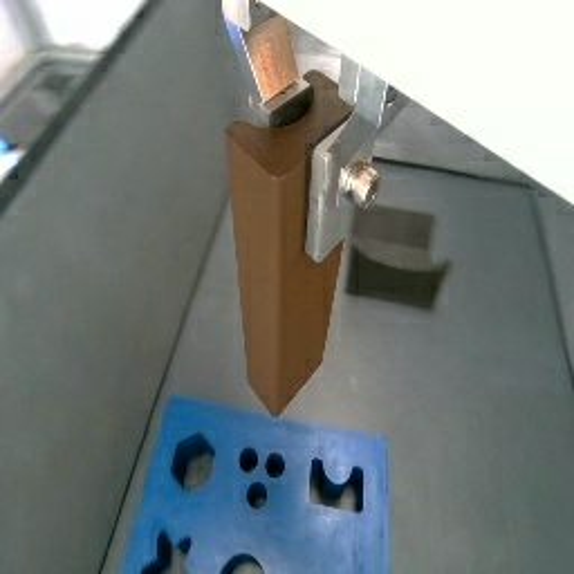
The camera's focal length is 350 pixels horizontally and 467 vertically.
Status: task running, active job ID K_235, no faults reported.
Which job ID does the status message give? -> The active job ID is K_235.
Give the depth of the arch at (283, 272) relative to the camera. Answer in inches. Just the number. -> 5.7
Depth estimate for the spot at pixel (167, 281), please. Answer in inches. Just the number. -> 18.4
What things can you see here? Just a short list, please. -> Metal gripper, brown block, blue cut-out board, dark notched block.
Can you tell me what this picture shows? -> A metal gripper holds a long brown block with a curved notch above a blue board with shaped cut-outs, with another dark notched block lying on the grey surface behind.
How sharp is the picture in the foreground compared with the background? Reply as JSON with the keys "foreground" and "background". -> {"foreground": "fairly sharp", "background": "blurry"}
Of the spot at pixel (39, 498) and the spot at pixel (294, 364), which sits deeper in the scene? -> spot at pixel (39, 498)
